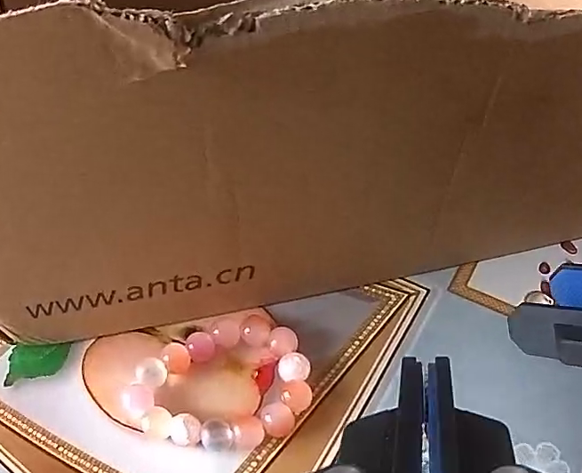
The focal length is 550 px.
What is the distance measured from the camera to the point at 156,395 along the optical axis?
0.16 metres

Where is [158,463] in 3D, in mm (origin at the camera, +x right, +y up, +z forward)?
(-42, -66, 150)

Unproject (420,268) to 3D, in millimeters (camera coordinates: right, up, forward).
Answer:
(47, -12, 196)

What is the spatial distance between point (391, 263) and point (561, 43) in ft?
0.31

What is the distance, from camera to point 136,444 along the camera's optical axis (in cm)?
15.4

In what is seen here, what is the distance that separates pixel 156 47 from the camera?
10.8cm

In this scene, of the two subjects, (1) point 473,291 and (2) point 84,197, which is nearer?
(2) point 84,197

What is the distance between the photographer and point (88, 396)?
164 mm

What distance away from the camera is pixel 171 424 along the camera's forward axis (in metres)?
0.15

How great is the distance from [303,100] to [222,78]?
0.83 inches

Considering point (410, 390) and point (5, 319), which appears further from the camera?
point (5, 319)

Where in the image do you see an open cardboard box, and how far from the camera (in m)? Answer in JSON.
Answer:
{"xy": [279, 137], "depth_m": 0.135}

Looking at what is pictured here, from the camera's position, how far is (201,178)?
0.458ft

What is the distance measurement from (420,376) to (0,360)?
0.15m

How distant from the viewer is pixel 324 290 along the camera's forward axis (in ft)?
0.63

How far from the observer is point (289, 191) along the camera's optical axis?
5.94 inches

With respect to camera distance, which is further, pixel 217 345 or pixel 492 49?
pixel 217 345

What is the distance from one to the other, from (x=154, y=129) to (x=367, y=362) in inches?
3.96

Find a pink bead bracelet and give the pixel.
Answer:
[221,386]
